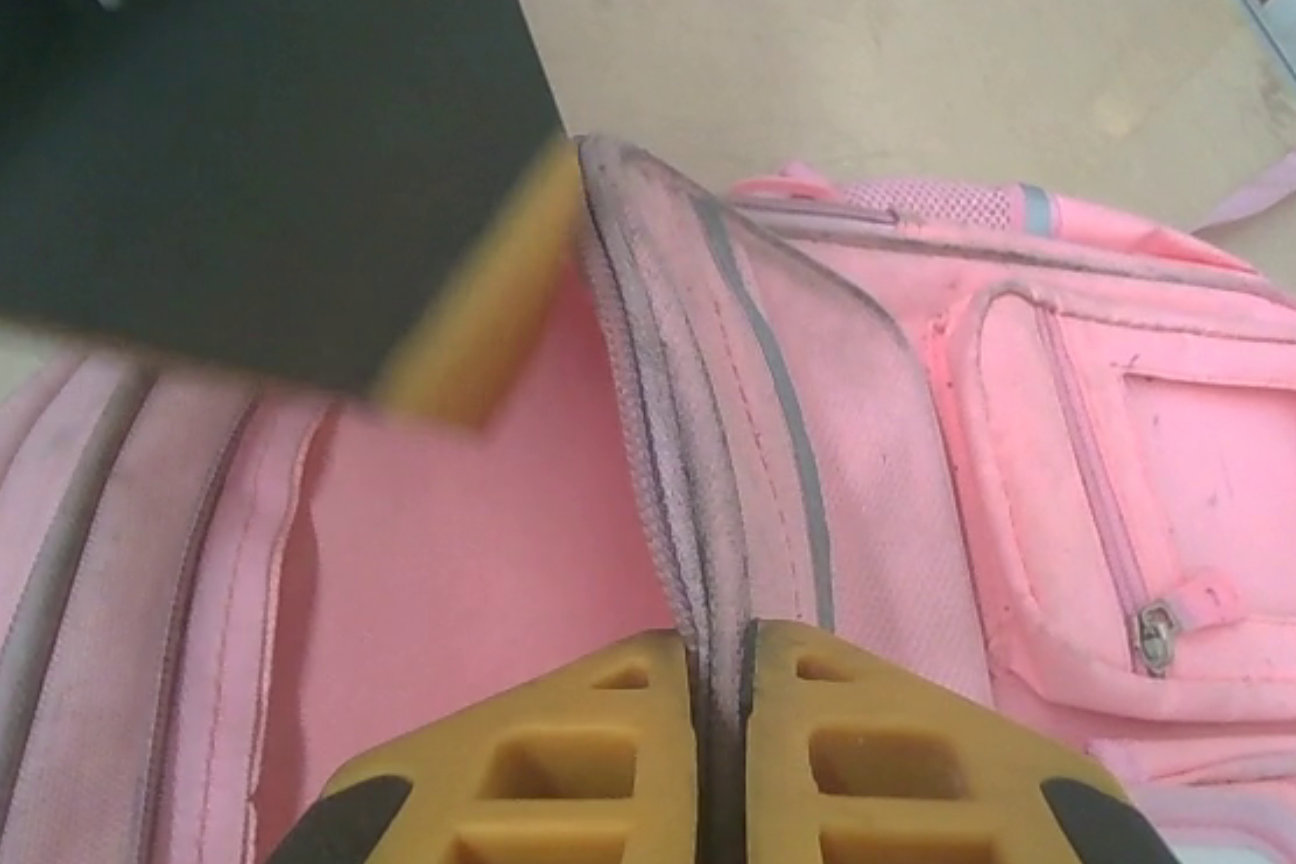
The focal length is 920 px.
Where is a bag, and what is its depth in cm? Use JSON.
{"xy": [1015, 438], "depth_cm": 23.1}
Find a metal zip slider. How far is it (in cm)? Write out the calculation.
Pixel: (1159, 627)
Endpoints: (1158, 602), (1158, 676)
Span in pixels = 676 - 602 = 74 px
Physical span ≈ 1.7 cm
Distance = focal length · physical span / span in pixels = 920 · 1.7 / 74 = 21.1 cm
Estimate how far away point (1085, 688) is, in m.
0.203
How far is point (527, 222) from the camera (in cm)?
9.4
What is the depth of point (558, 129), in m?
0.095
